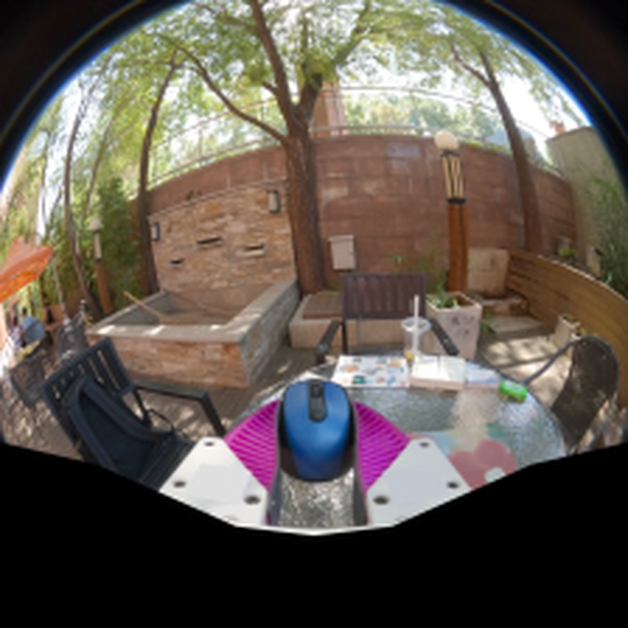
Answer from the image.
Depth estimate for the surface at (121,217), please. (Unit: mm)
Approximately 2818 millimeters.
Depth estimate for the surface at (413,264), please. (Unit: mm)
Approximately 3267 millimeters.
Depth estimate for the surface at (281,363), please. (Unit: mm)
Approximately 2154 millimeters.
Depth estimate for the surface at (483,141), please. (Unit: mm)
Approximately 2308 millimeters.
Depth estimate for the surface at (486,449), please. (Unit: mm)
Approximately 331 millimeters.
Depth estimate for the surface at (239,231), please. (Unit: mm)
Approximately 3250 millimeters.
